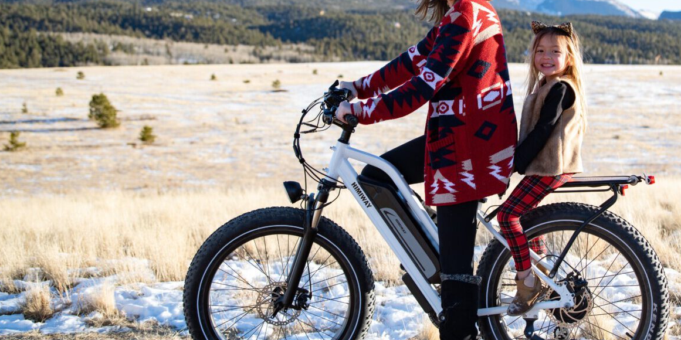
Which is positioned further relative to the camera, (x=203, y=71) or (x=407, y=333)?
(x=203, y=71)

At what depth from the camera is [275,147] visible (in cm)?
2370

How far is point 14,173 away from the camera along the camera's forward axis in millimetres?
19107

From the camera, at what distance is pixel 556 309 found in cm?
294

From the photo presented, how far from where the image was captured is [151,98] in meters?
37.0

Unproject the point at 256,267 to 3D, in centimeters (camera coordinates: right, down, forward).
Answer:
(-67, 78, 450)

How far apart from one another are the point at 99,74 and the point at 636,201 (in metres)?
50.5

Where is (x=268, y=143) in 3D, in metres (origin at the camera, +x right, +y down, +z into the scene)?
(-3.12, -1.13, 24.36)

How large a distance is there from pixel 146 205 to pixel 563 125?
783cm

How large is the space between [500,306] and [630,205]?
4514 millimetres

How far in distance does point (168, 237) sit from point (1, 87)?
133ft

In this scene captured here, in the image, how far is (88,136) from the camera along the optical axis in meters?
25.8

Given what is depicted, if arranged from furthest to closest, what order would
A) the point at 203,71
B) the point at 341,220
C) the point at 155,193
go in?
the point at 203,71 → the point at 155,193 → the point at 341,220

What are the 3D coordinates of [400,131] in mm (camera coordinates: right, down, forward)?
(2889, -1865, 26897)

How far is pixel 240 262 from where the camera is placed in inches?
187

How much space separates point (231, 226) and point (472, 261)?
122 centimetres

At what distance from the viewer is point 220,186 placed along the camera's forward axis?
17.3 meters

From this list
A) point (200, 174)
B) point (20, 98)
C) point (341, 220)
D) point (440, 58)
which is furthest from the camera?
point (20, 98)

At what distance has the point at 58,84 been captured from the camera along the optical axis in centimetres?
4228

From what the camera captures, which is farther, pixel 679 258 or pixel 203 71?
pixel 203 71

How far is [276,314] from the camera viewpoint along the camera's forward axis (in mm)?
2991

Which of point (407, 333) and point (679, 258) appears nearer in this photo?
point (407, 333)

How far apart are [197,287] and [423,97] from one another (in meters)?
1.48
